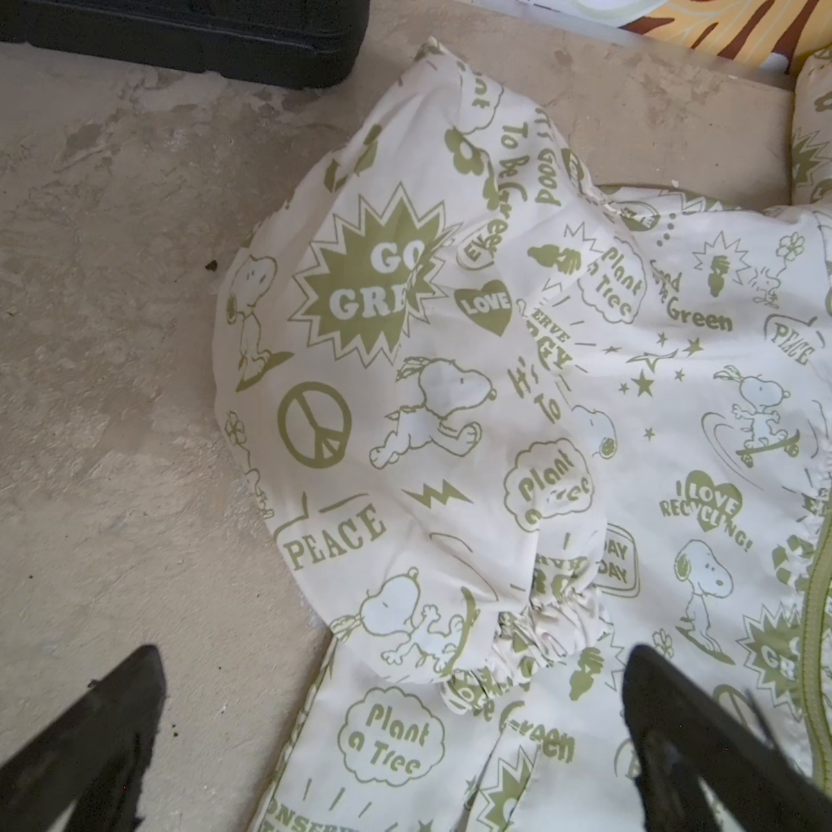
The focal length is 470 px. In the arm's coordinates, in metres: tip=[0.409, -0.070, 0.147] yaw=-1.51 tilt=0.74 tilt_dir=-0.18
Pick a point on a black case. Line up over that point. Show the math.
Black case: pixel (269, 41)
Where the gripper would land: (346, 612)
Error right in the picture ≈ -0.043 m
Error up in the picture ≈ 0.249 m
Picture right, in the arm's axes = (cos(yaw), sin(yaw)) = (cos(-1.51), sin(-1.51)) = (0.061, -0.998)
Picture up, in the arm's axes = (-sin(yaw), cos(yaw)) = (0.998, 0.061)
Move = error right · picture right + error up · picture up = -0.043 · (0.061, -0.998) + 0.249 · (0.998, 0.061) = (0.246, 0.058) m
Target = tip + move = (0.409, -0.070) + (0.246, 0.058) = (0.655, -0.012) m
Distance to move = √(0.246² + 0.058²) = 0.253 m
Lined up before moving (within 0.02 m)? 0.253 ≥ 0.02, so no
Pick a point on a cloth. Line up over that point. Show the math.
Cloth: pixel (593, 420)
Where the gripper would land: (346, 612)
Error right in the picture ≈ 0.142 m
Error up in the picture ≈ 0.085 m
Picture right, in the arm's axes = (cos(yaw), sin(yaw)) = (cos(-1.51), sin(-1.51)) = (0.061, -0.998)
Picture up, in the arm's axes = (-sin(yaw), cos(yaw)) = (0.998, 0.061)
Move = error right · picture right + error up · picture up = 0.142 · (0.061, -0.998) + 0.085 · (0.998, 0.061) = (0.093, -0.137) m
Target = tip + move = (0.409, -0.070) + (0.093, -0.137) = (0.502, -0.207) m
Distance to move = √(0.093² + (-0.137)²) = 0.166 m
Lined up before moving (within 0.02 m)? 0.166 ≥ 0.02, so no
